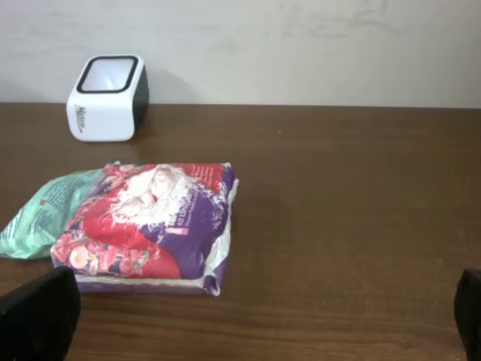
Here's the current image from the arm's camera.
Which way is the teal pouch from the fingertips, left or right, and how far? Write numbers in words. Left one hundred ninety millimetres
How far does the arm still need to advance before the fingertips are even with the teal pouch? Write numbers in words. One hundred sixty-eight millimetres
